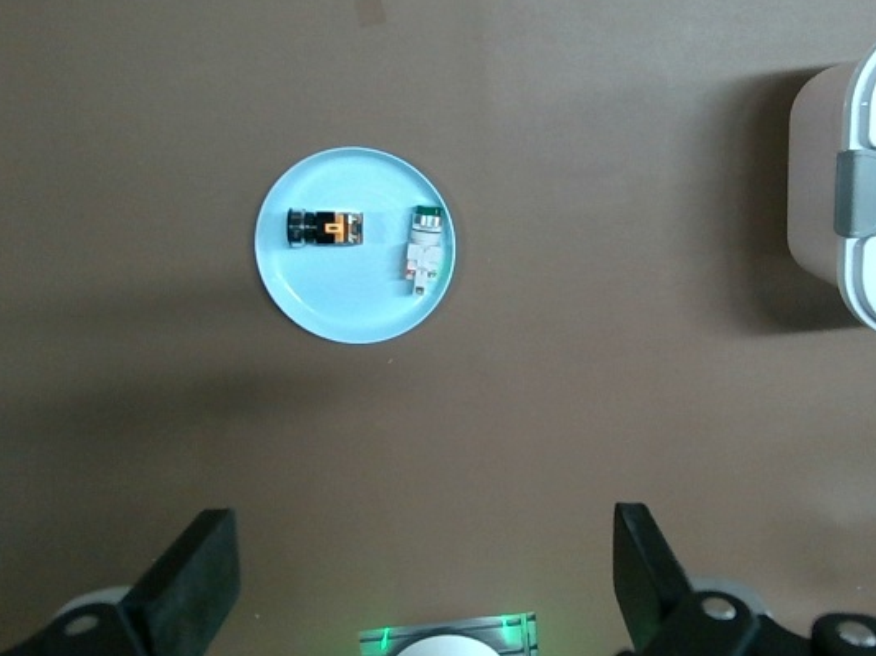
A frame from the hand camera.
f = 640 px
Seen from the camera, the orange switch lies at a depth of 22.4 inches.
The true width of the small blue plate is 7.4 inches.
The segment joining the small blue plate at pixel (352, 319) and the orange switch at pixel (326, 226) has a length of 4.0 inches.
